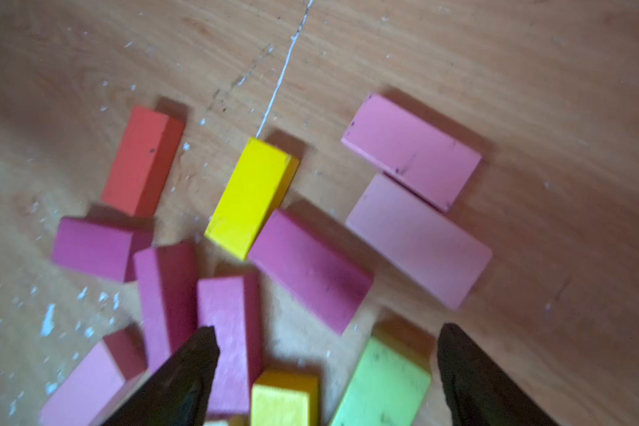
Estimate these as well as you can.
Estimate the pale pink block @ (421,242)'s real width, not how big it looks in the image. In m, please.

0.031 m

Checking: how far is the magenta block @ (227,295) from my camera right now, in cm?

14.9 cm

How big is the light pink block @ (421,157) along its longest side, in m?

0.061 m

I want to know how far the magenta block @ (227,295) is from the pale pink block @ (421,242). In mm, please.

103 mm

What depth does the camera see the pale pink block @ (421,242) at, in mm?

132 mm

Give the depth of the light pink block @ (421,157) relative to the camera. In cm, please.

13.6 cm

